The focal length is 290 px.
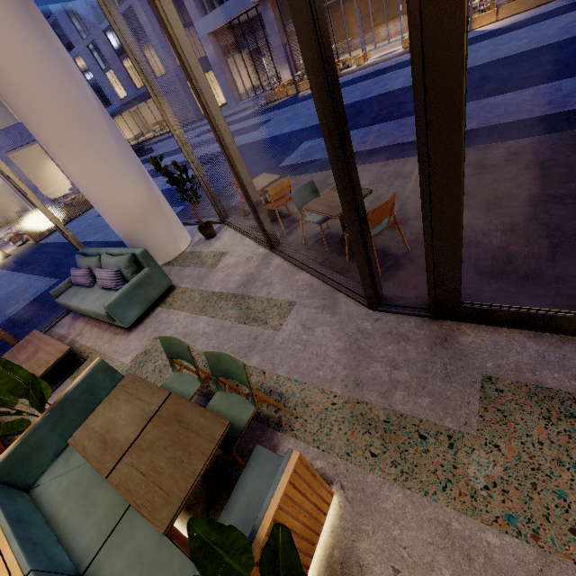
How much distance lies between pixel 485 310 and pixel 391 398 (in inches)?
44.2

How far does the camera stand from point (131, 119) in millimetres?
44906

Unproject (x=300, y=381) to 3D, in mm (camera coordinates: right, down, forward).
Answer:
(119, 912, 2820)

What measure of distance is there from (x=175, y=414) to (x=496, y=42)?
16.7 meters

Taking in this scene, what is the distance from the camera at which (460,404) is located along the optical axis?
2180 millimetres

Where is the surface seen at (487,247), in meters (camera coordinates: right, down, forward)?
(2.24, -0.46, 3.23)

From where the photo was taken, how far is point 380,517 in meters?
1.87

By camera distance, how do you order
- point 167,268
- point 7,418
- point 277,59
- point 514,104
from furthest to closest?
point 277,59, point 514,104, point 167,268, point 7,418

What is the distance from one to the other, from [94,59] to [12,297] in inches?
1515

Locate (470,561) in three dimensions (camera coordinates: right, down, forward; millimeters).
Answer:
(1012, 1516, 1599)

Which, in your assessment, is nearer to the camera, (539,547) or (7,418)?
(539,547)

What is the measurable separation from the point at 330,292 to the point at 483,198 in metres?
2.47

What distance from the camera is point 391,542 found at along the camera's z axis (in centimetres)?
177

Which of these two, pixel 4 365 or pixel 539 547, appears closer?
pixel 539 547

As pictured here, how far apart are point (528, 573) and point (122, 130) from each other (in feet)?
184

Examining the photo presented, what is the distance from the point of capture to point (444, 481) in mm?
1885

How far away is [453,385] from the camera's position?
90.4 inches

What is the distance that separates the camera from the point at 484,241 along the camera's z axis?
3309 mm

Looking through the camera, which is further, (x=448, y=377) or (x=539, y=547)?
(x=448, y=377)

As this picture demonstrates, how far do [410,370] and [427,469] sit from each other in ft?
2.50

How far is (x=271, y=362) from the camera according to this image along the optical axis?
10.2 ft

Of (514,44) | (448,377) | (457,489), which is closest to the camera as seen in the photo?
(457,489)

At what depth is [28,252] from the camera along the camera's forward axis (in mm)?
13562
